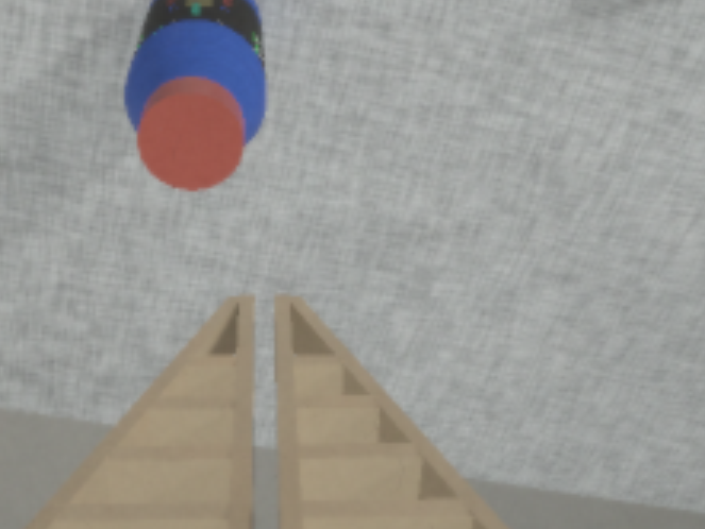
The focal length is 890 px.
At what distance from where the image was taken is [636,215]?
0.405 m

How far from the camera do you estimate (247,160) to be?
36.9cm

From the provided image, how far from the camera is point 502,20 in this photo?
35.0 centimetres

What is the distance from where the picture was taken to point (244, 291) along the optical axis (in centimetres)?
40.4

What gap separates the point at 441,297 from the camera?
0.418 metres

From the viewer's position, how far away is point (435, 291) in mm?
415

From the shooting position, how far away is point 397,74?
0.357 m

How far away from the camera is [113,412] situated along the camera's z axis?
0.434m

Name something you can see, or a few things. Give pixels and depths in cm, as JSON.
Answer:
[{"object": "bottle", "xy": [196, 81], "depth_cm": 24.7}]
